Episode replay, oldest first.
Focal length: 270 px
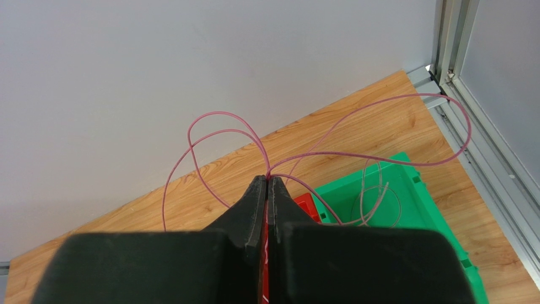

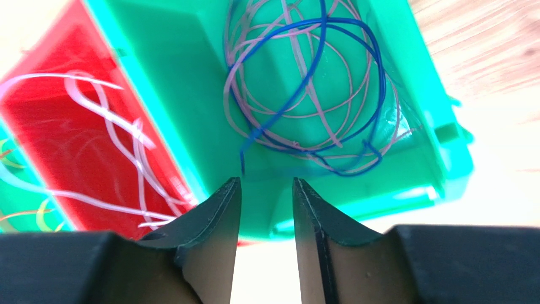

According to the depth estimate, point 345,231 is 2.9 inches from the camera.
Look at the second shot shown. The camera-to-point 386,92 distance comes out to 6.5 inches.
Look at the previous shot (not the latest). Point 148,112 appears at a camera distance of 14.3 inches.
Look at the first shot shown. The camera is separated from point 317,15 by 11.4 inches.
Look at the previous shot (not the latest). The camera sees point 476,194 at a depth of 13.0 inches.
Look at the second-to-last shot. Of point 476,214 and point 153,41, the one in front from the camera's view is point 153,41.
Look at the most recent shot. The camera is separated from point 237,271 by 10.6 inches.
